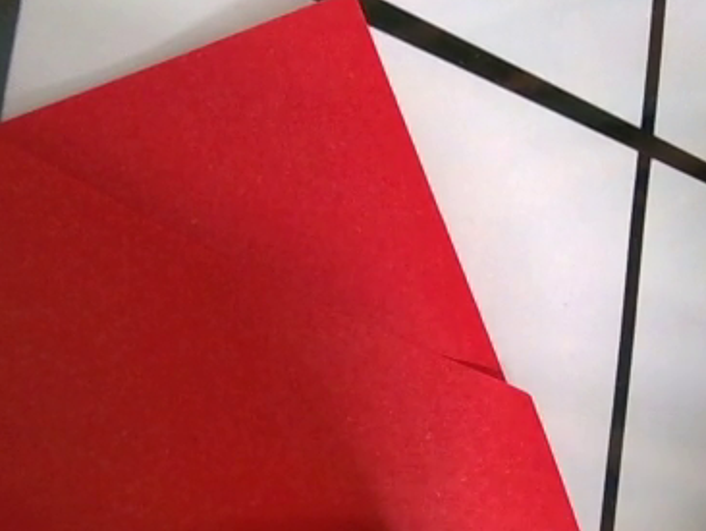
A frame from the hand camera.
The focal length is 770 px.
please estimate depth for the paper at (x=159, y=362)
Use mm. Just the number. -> 77
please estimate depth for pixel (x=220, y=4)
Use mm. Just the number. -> 85
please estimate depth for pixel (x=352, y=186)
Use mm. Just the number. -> 92
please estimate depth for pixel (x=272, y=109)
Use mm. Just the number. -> 87
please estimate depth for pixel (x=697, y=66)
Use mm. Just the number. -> 139
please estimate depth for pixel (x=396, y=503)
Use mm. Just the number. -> 92
